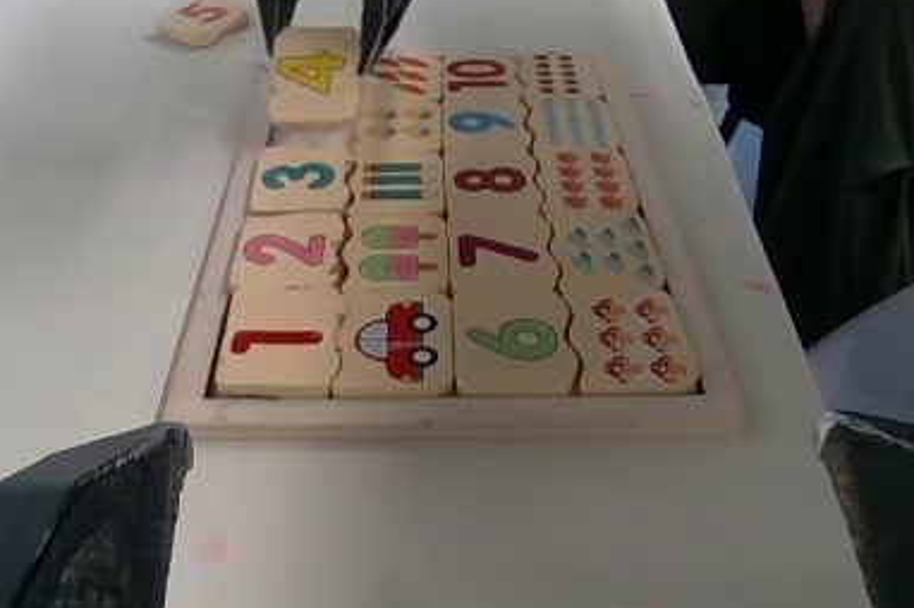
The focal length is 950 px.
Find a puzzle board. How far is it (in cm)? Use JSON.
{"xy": [496, 281], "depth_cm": 25.1}
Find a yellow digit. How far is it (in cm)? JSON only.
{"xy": [309, 70], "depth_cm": 31.6}
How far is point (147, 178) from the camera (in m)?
0.301
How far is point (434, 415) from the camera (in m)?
0.217
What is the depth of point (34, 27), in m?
0.393
